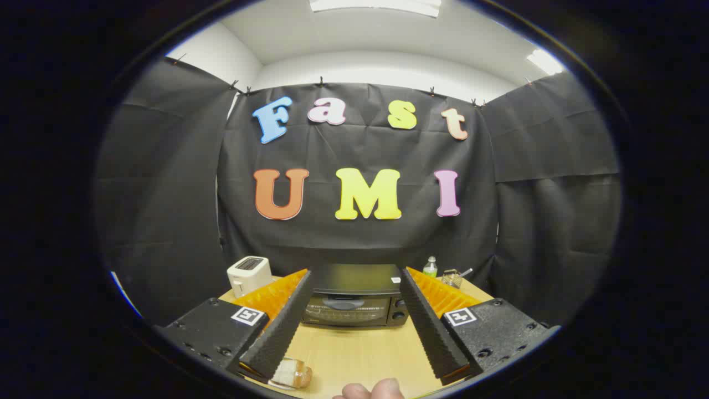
the toaster oven at pixel (354, 302) to the jar at pixel (451, 278) dist: 51.0 centimetres
the jar at pixel (451, 278) camera range: 66.9 centimetres
the white toaster at pixel (248, 275) camera depth: 49.8 centimetres
depth to the toaster oven at pixel (354, 302): 39.3 centimetres
the spot at (436, 134) depth value: 101.7 centimetres
depth of the small bottle at pixel (430, 267): 64.4 centimetres
estimated depth of the spot at (508, 190): 87.0 centimetres
the spot at (488, 214) depth estimate: 94.8 centimetres
